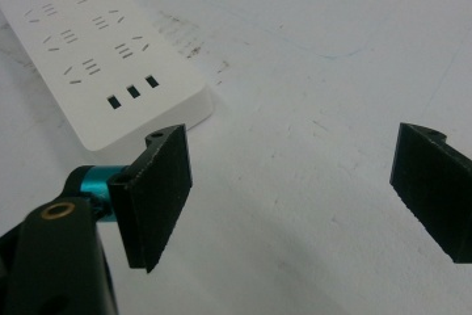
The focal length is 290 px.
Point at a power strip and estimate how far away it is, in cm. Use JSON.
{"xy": [129, 88], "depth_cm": 19.0}
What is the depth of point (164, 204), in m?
0.090
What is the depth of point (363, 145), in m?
0.205
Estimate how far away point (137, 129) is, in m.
0.176
